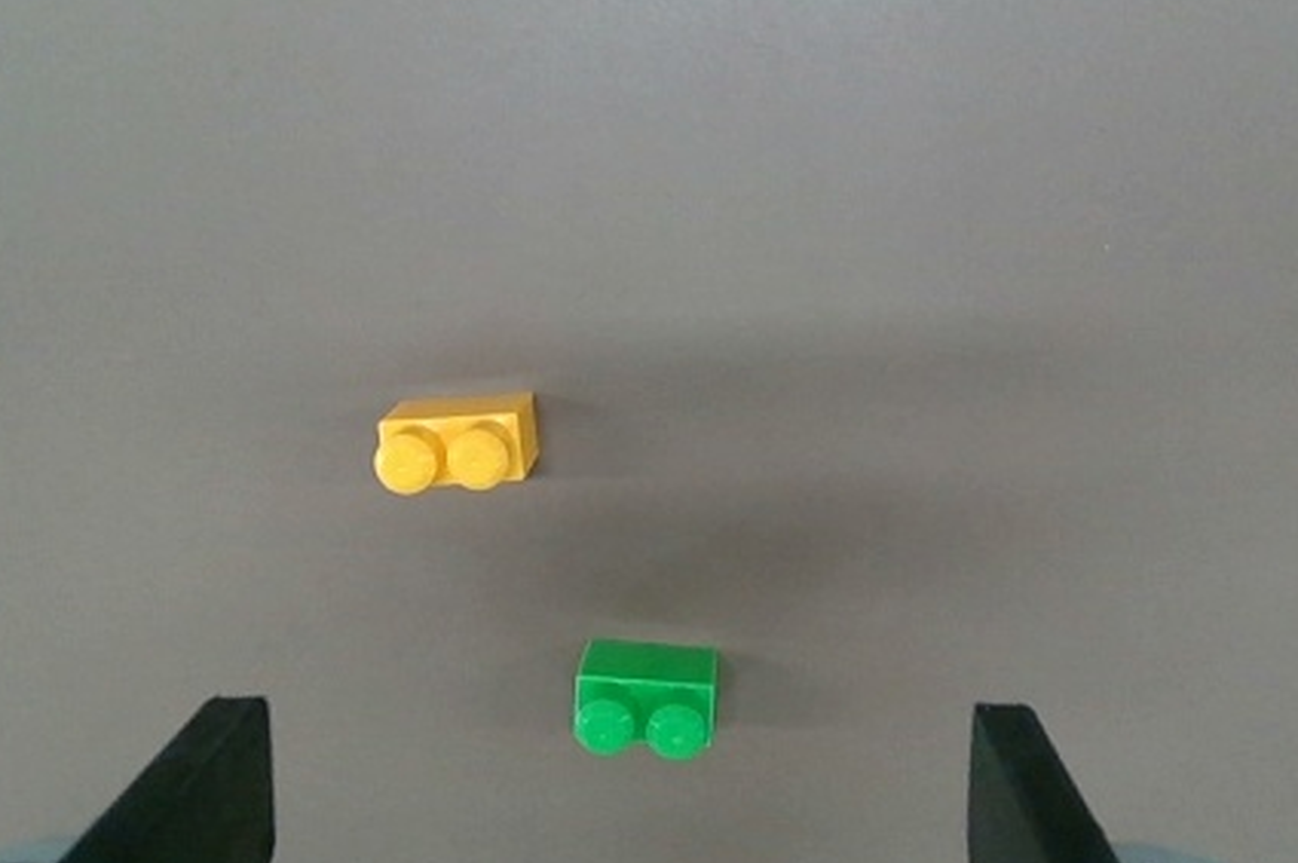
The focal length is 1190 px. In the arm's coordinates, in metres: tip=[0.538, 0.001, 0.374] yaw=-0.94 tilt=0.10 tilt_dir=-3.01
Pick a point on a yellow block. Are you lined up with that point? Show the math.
Yellow block: pixel (451, 439)
Where the gripper would land: (720, 269)
Error right in the picture ≈ -0.118 m
Error up in the picture ≈ -0.068 m
Picture right, in the arm's axes = (cos(yaw), sin(yaw)) = (cos(-0.94), sin(-0.94)) = (0.590, -0.808)
Picture up, in the arm's axes = (-sin(yaw), cos(yaw)) = (0.808, 0.590)
Move = error right × picture right + error up × picture up = -0.118 × (0.590, -0.808) + (-0.068) × (0.808, 0.590) = (-0.125, 0.055) m
Target = tip + move = (0.538, 0.001) + (-0.125, 0.055) = (0.413, 0.056) m
Distance to move = √((-0.125)² + 0.055²) = 0.137 m
Lined up (within 0.02 m)? 0.137 ≥ 0.02, so no
